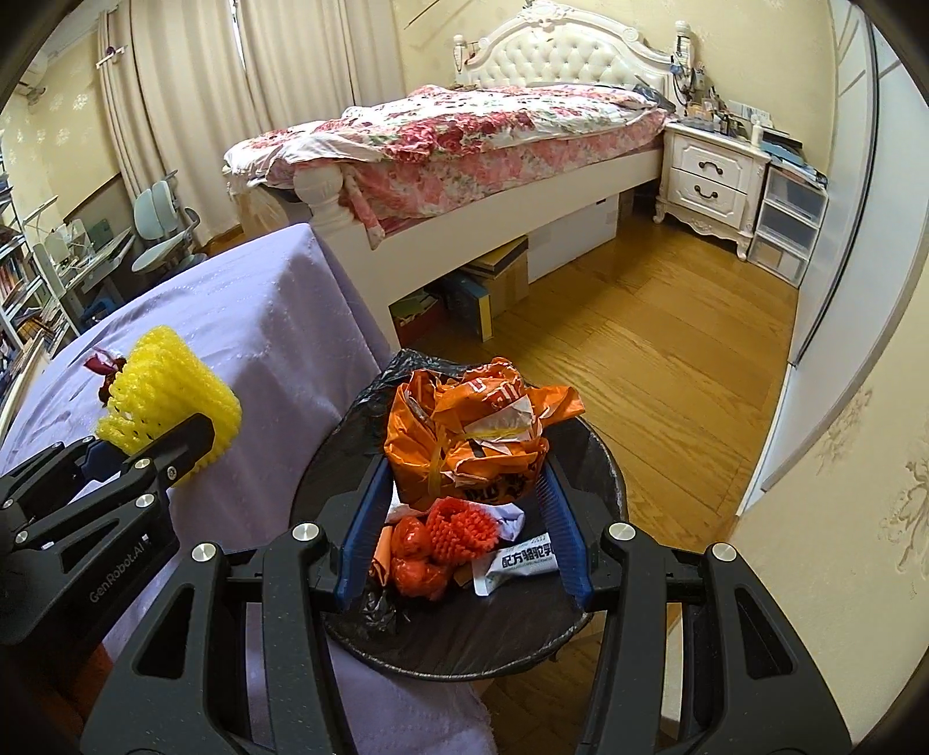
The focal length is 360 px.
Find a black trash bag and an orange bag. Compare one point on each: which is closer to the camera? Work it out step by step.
Black trash bag: at (459, 638), depth: about 21.1 cm
Orange bag: at (469, 439), depth: about 10.6 cm
Depths: 10.6 < 21.1
Answer: orange bag
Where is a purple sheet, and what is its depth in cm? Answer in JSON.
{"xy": [272, 313], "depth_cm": 25.3}
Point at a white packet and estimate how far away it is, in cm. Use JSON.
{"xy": [533, 557], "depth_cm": 25.7}
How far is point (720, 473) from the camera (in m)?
0.676
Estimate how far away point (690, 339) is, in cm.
98.4
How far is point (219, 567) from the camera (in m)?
0.057
